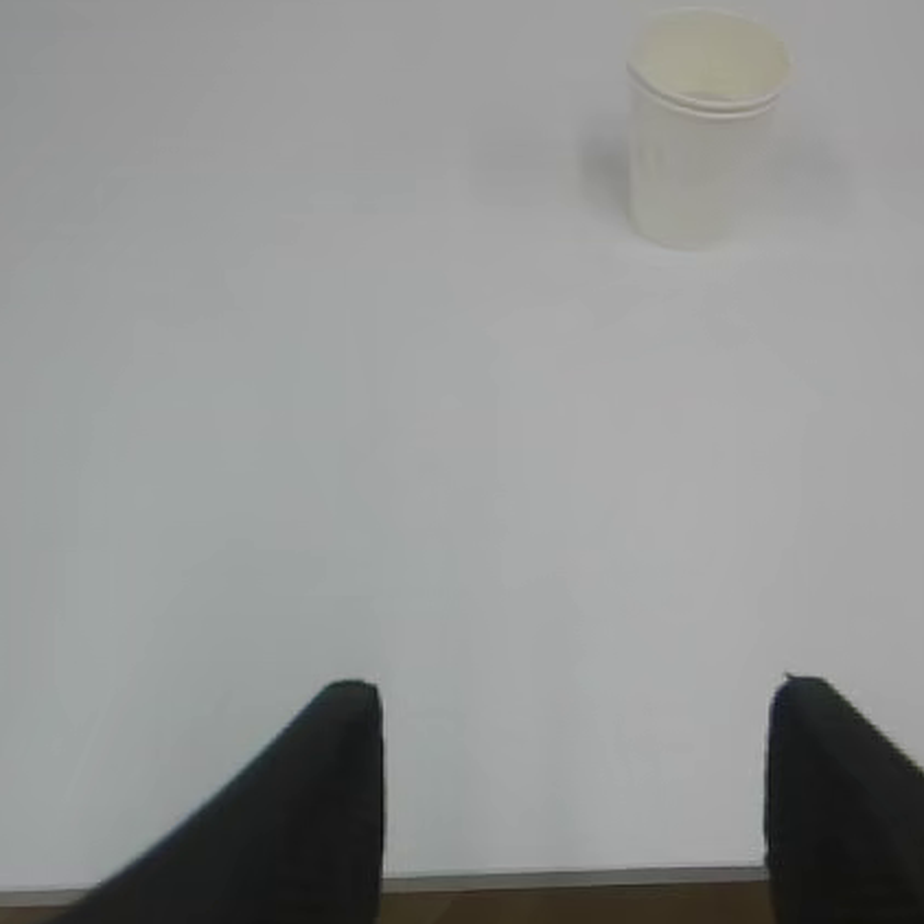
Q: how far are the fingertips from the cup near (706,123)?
That's about 15.1 in.

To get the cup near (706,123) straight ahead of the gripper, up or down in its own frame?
It's up.

